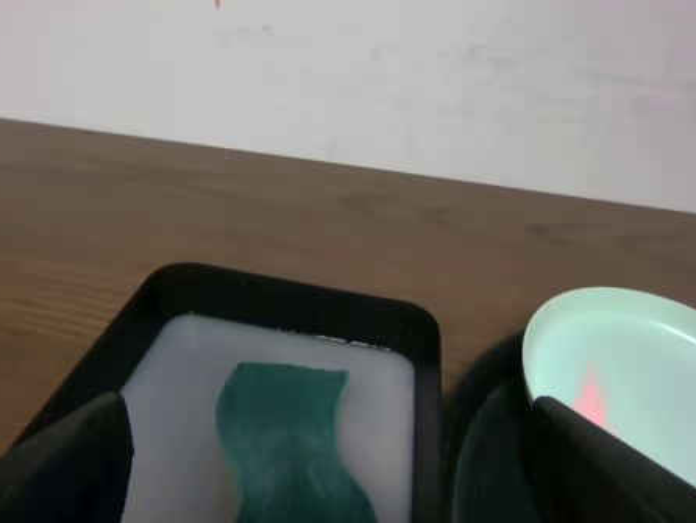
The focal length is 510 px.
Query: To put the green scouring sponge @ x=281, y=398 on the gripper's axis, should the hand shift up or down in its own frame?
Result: Down.
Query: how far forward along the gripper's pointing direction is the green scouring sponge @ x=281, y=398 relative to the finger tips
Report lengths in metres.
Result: 0.131 metres.
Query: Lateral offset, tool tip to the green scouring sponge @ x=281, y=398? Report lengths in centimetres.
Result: Left: 2.4 centimetres.
